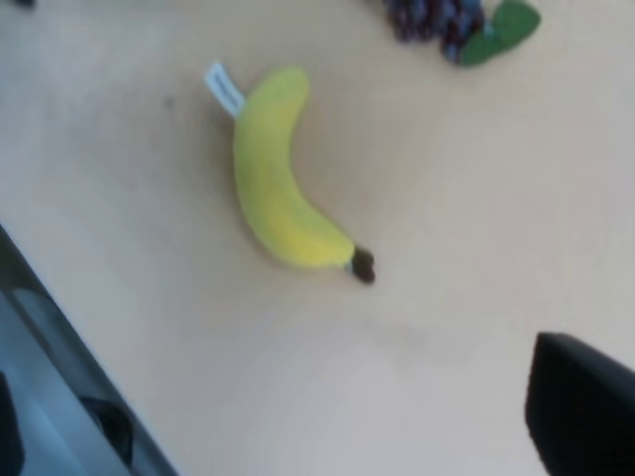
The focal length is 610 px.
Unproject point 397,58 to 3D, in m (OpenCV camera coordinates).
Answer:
(0.065, -0.170, 0.538)

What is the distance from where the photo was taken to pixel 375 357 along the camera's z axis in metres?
0.471

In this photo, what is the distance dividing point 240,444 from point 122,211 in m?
0.207

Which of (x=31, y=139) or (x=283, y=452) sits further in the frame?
(x=31, y=139)

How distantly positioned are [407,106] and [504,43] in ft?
0.313

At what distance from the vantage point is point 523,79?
21.07 inches

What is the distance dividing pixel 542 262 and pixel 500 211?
5.2 centimetres

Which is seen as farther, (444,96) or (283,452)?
(444,96)

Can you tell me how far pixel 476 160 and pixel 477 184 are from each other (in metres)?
0.022

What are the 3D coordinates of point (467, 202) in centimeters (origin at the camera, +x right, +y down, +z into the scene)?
(12.0, -4.0, 50.5)

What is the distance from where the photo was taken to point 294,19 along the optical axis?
546 mm

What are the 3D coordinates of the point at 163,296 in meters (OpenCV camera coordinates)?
(-0.126, 0.036, 0.479)

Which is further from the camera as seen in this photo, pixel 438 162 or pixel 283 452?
pixel 438 162

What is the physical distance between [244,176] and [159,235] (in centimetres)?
9.1

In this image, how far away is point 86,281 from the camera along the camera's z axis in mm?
481

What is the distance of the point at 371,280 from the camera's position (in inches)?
19.04

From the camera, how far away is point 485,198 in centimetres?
50.6

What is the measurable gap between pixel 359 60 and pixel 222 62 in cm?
12.0

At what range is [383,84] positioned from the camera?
531mm

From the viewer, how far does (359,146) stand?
1.691 feet

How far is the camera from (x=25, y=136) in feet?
1.679
